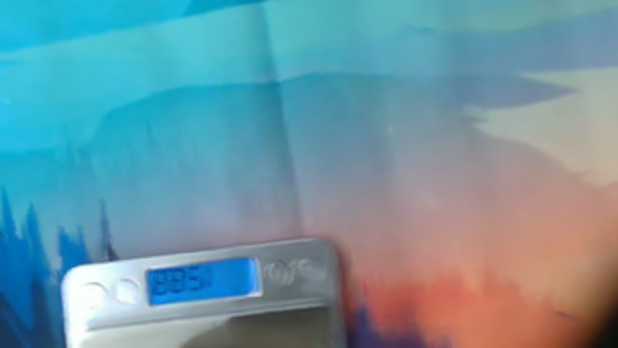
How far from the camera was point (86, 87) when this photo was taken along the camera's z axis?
0.327m

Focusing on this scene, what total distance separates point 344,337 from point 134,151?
0.112 m

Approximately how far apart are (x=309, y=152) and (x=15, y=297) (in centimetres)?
13.2

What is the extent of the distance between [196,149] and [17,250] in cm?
8.3

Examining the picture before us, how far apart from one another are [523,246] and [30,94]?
0.682 feet

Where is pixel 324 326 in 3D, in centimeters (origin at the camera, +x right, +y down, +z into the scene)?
(0.6, 6.0, 32.7)

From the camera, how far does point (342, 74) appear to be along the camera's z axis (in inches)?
13.14

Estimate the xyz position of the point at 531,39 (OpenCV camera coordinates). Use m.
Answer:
(0.089, -0.054, 0.338)

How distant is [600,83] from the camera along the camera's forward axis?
0.340 metres

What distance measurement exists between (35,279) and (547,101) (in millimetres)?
218

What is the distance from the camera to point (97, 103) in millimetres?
327

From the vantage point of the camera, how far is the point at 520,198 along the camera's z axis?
0.339 m

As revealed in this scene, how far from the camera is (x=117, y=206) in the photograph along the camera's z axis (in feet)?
1.080

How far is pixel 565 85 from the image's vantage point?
13.36 inches

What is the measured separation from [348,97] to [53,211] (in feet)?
0.418

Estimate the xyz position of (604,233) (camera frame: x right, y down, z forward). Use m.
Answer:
(0.118, 0.024, 0.342)

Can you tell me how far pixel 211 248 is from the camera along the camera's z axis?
0.332 metres

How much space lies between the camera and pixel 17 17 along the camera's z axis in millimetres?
324
